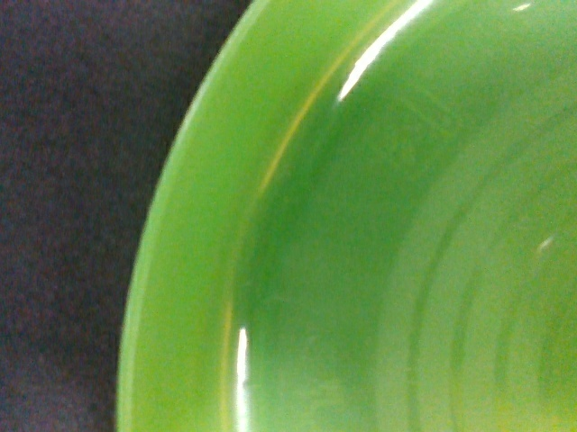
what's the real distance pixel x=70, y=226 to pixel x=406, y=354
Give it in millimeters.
60mm.
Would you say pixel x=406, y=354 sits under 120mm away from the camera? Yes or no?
Yes.
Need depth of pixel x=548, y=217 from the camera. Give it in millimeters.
89mm.
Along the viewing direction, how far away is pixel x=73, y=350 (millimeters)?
93mm.
